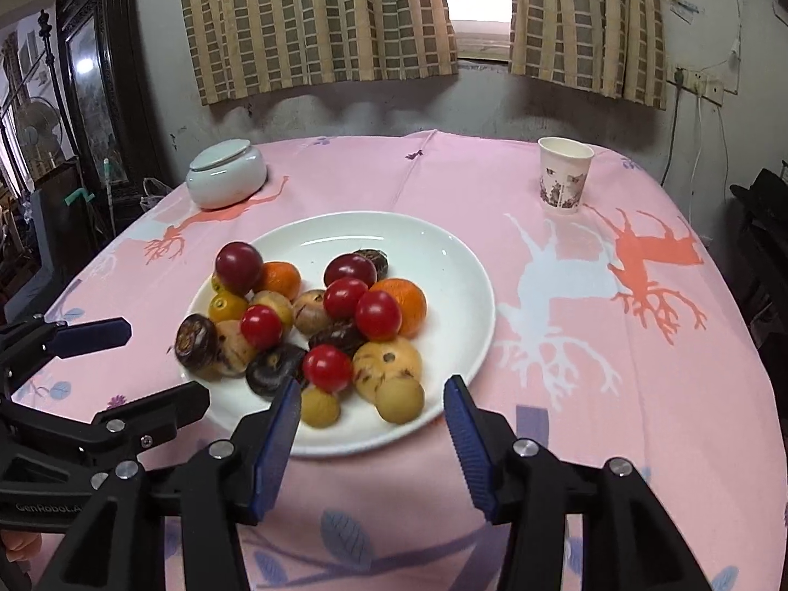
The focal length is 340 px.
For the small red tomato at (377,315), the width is three centimetres.
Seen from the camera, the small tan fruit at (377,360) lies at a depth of twenty centimetres.
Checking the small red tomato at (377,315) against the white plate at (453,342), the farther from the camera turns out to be the white plate.
